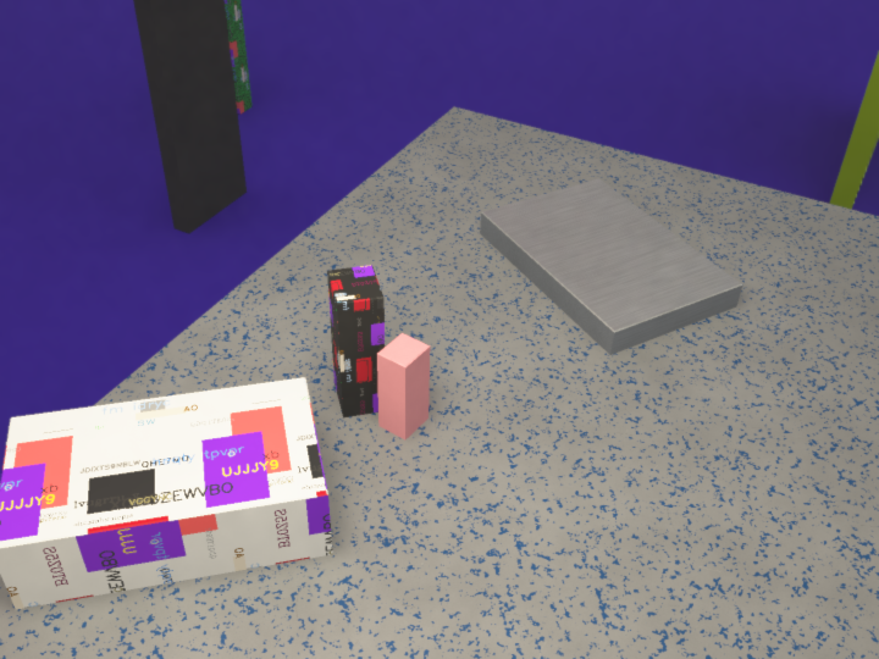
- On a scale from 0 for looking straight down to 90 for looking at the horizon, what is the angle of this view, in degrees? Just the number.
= 51
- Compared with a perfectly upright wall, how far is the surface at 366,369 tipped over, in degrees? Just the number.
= 0
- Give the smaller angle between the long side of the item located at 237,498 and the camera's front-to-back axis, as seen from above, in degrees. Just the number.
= 76
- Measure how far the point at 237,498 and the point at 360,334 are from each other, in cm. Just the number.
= 14
